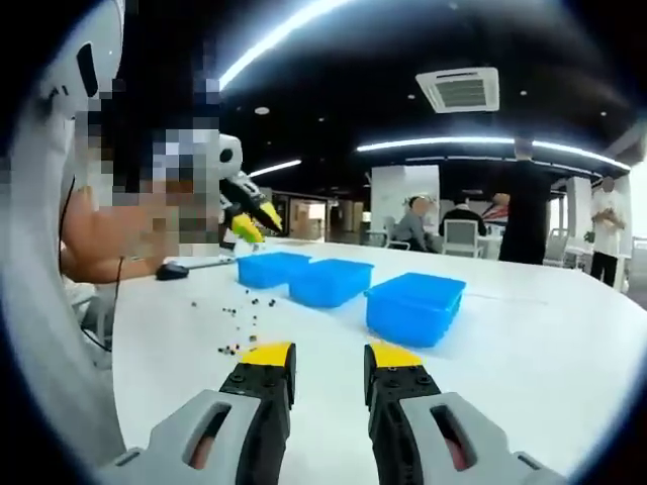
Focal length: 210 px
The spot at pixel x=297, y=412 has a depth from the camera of 132 mm.
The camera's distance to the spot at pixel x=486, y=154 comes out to 3323 mm.
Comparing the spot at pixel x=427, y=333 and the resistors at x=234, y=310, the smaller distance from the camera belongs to the spot at pixel x=427, y=333.
